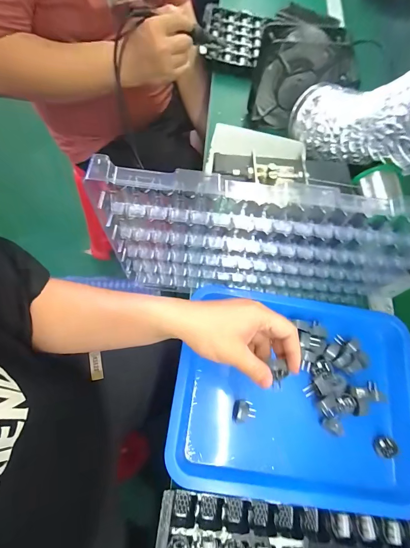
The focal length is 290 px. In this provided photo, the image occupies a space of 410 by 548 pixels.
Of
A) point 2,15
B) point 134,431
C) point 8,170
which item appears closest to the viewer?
point 2,15

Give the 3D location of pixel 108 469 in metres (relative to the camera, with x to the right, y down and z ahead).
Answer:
(-0.191, 0.393, 0.515)

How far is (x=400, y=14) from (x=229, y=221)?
49.25 inches

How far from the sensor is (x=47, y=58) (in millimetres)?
522

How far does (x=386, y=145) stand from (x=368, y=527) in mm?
463

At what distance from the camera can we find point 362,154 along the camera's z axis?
1.474ft

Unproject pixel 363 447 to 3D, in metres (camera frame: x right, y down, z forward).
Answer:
(0.217, 0.243, 0.363)

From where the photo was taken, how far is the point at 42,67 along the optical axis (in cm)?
53.0

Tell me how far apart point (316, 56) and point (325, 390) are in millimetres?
557

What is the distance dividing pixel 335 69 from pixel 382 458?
25.32 inches

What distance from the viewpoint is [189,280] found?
42.6 cm

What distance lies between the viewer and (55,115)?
2.166 feet

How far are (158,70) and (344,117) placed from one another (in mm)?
320

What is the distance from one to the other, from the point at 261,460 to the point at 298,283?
0.843ft

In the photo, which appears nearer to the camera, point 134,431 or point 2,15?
point 2,15

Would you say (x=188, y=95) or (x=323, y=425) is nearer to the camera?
(x=323, y=425)

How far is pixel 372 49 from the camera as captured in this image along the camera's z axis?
113.0 centimetres

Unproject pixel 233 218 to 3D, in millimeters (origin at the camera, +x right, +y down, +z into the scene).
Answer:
(27, -48, 284)

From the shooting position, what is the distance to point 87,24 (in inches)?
22.22

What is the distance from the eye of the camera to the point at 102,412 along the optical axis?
1.813 ft

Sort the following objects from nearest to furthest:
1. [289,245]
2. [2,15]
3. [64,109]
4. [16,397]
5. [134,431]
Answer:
[16,397], [289,245], [2,15], [64,109], [134,431]

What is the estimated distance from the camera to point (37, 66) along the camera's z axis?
0.528 m

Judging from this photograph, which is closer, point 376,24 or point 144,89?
point 144,89
